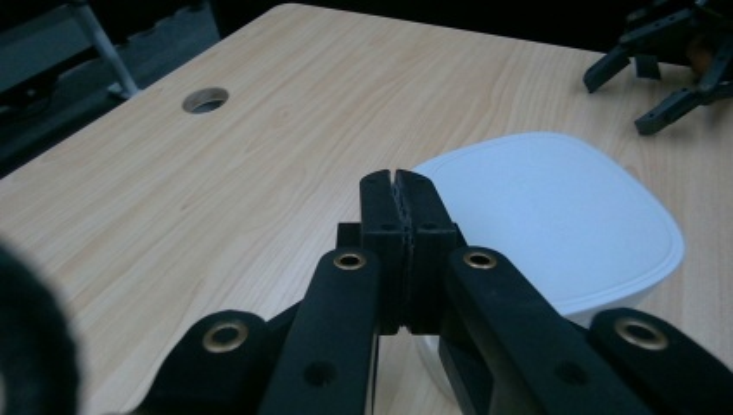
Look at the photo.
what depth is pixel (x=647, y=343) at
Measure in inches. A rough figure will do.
Pixel (x=647, y=343) sits about 2 in away.
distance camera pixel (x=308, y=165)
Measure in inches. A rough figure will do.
13 in or so.
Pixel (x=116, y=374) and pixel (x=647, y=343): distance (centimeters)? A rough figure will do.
I'd say 26 cm.
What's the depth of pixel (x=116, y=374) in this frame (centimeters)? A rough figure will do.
It's about 21 cm away.
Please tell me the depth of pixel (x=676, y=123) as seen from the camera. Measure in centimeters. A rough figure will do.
Somewhere near 33 cm.
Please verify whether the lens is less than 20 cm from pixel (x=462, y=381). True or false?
True.
